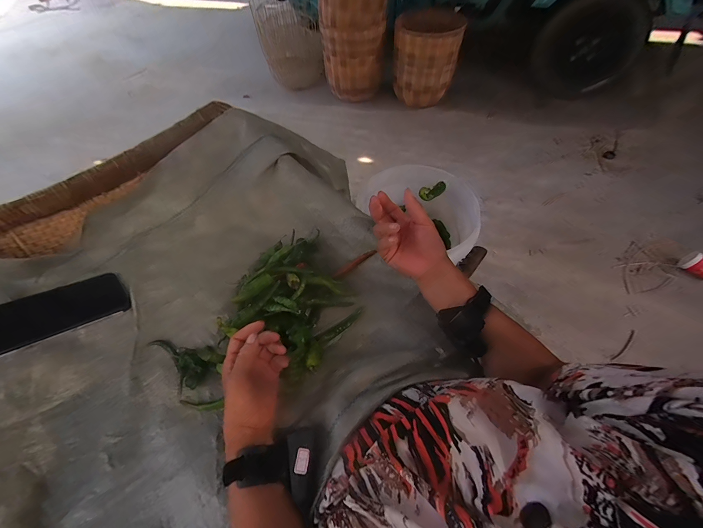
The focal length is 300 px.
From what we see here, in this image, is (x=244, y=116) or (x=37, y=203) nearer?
(x=37, y=203)

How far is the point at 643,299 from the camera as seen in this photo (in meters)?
1.02

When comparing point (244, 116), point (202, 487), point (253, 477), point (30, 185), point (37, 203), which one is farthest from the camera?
point (30, 185)

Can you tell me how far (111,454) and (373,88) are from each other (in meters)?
1.82

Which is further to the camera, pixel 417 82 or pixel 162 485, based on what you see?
pixel 417 82

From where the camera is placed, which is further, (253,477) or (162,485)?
(162,485)

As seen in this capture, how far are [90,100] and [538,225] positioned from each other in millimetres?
2761

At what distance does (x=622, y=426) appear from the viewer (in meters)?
0.22

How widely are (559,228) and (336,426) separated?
4.027ft

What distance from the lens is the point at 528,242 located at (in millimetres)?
1167

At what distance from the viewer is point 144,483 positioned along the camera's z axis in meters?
0.37

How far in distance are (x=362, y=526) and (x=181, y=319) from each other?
39.6cm

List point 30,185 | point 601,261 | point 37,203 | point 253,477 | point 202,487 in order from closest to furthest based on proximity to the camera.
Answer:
point 253,477
point 202,487
point 37,203
point 601,261
point 30,185

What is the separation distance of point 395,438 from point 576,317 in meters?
0.96

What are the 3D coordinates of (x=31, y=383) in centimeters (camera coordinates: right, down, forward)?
(-42.4, 15.8, 39.6)

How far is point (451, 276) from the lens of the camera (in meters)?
0.42

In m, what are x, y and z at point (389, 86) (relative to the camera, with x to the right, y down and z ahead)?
(0.215, -0.999, 1.687)

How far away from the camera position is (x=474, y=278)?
42.27 inches

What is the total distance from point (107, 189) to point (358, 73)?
1.46 metres

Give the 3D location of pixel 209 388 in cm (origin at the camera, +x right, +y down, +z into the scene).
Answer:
(-21.0, 18.4, 44.2)

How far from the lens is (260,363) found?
1.339 ft

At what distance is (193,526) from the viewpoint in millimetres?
338

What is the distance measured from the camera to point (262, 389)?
1.247 ft
